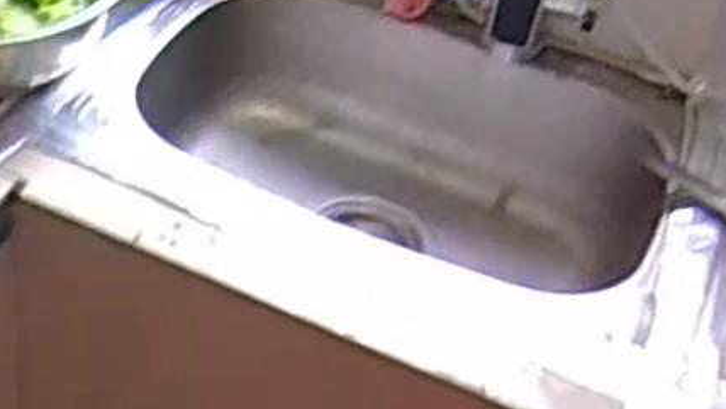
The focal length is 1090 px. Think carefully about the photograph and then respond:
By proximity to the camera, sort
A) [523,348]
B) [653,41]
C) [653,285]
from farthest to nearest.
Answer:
1. [653,41]
2. [653,285]
3. [523,348]

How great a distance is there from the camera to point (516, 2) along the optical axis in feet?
3.519

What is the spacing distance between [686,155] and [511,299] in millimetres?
289

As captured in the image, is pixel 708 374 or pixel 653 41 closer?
pixel 708 374

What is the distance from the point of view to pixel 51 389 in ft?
3.359

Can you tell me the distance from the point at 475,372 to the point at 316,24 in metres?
0.532

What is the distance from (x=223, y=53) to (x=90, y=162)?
1.057 ft

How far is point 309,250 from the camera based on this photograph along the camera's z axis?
87.9 cm

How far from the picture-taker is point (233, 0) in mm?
1195

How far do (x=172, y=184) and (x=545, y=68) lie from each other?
1.448 ft

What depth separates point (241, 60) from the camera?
1.213 m

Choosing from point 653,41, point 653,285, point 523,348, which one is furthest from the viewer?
point 653,41

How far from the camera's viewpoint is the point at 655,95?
113.1cm

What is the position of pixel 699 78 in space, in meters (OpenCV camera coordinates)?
(0.326, -0.127, 1.145)

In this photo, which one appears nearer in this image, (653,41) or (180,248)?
(180,248)

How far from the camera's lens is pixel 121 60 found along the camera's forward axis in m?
1.031

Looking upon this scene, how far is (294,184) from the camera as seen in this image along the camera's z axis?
4.054ft

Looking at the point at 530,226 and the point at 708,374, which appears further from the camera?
the point at 530,226

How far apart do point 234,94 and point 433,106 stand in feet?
0.717

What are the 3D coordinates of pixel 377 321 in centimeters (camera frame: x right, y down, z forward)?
(0.8, 8.6, 83.0)

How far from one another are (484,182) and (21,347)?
51.2 centimetres

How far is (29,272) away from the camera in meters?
0.926

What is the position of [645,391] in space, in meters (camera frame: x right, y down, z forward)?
(0.191, 0.127, 0.822)
